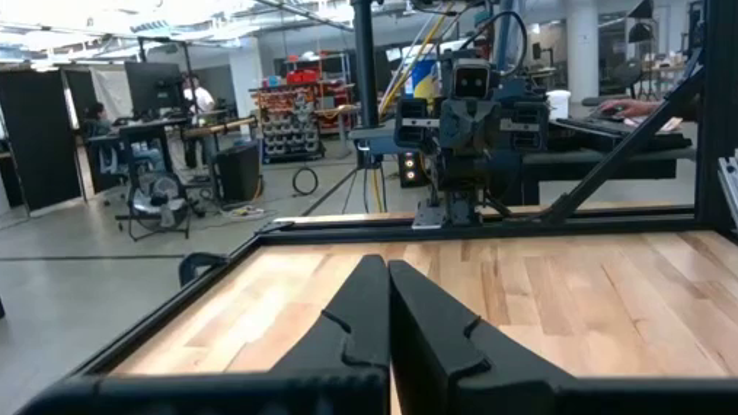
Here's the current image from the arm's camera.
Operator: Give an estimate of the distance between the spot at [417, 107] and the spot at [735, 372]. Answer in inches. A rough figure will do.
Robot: 17 in
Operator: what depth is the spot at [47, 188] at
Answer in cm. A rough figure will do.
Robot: 434 cm
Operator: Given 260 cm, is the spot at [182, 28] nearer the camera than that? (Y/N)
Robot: N
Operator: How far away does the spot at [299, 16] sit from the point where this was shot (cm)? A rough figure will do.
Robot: 490 cm
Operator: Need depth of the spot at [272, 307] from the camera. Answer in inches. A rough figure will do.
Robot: 23 in
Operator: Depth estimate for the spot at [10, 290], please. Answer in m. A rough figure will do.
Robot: 3.23 m
